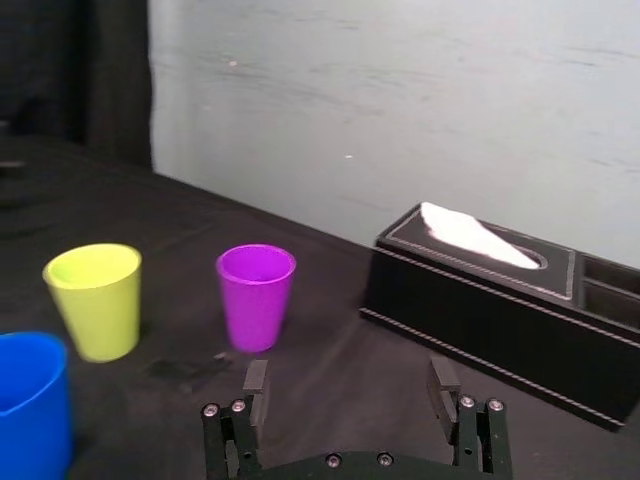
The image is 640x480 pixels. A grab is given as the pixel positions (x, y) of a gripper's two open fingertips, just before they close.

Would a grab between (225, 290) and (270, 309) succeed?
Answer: No

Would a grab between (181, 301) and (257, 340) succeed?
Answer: No

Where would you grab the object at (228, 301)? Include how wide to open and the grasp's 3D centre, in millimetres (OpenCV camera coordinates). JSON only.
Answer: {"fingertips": [[206, 290], [302, 292]], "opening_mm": 85, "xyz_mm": [-61, 40, 349]}

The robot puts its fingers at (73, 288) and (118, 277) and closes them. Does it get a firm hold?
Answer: No

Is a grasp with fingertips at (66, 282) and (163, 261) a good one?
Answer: No

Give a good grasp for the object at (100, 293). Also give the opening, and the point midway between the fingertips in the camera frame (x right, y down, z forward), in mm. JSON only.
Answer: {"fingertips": [[38, 308], [156, 285]], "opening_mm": 85, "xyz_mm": [-180, 40, 317]}

